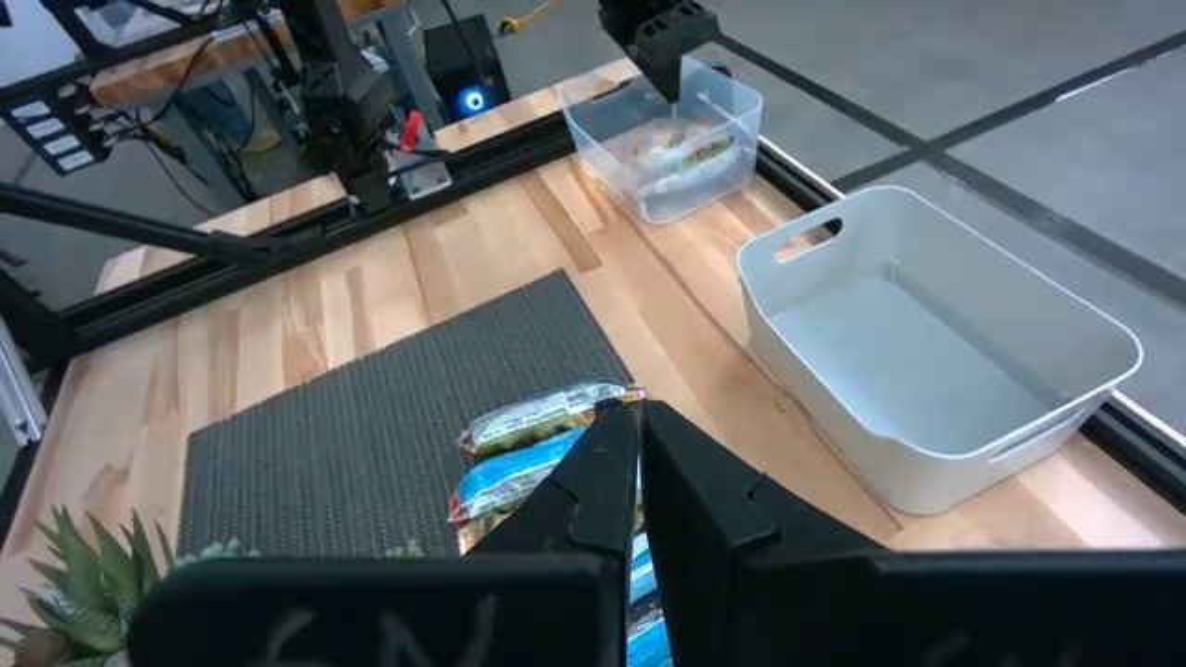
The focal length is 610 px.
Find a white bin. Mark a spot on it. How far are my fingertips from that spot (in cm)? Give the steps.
Where the fingertips would meet: at (646, 430), depth ~ 10.9 cm
White bin: at (949, 362), depth ~ 40.8 cm
Ahead = object depth - fingertip depth = 40.8 - 10.9 = 29.9 cm
Right of the fingertips ~ 23.6 cm
Down from the fingertips ~ 0.5 cm
Distance = sqrt(ahead**2 + right**2 + down**2) = sqrt(29.9**2 + 23.6**2 + 0.5**2) = 38.1 cm
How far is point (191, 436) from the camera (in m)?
0.52
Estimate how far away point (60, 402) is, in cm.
58.8
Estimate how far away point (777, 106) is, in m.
2.30
